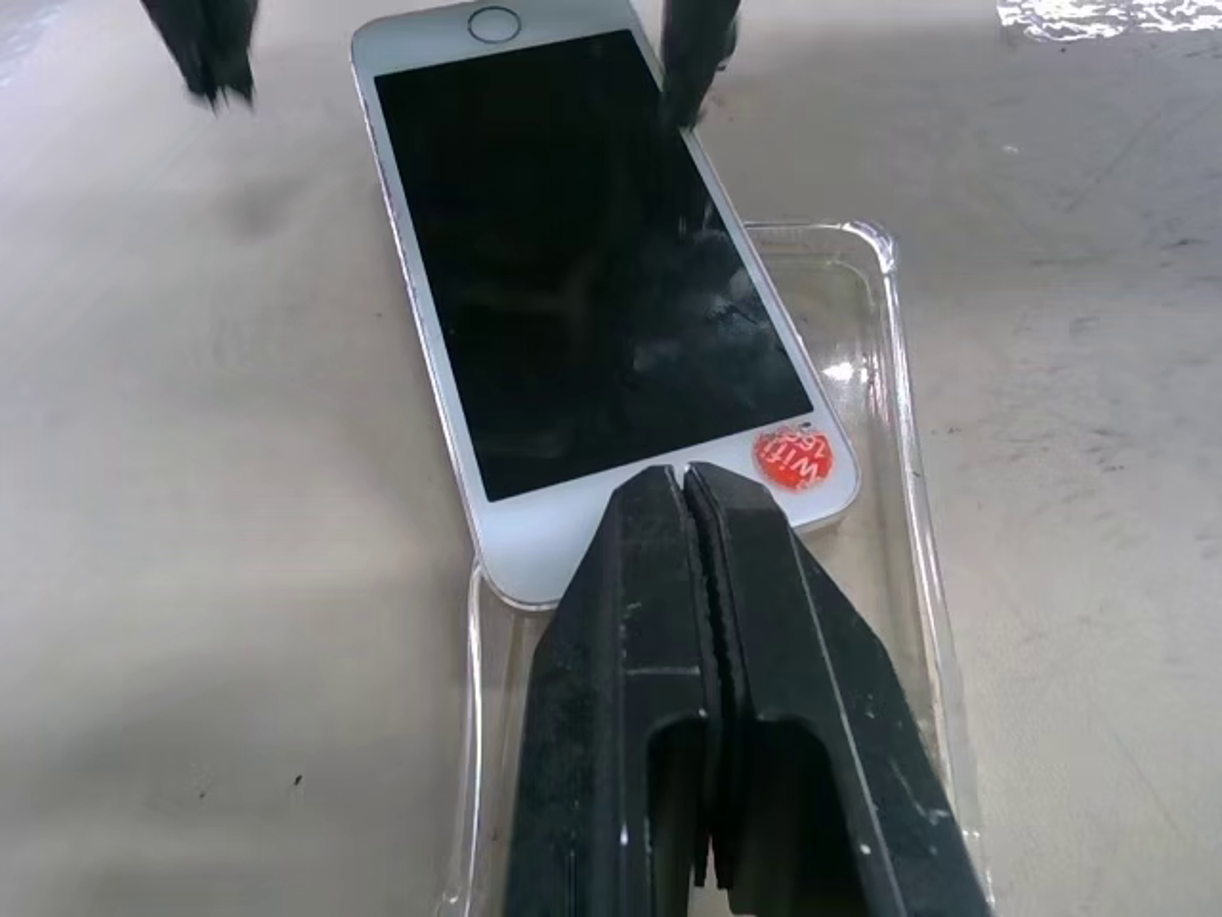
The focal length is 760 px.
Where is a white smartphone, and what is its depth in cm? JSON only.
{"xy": [531, 220], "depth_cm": 12.7}
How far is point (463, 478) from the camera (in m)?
0.107
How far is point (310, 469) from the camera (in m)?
0.126
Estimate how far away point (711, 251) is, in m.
0.130
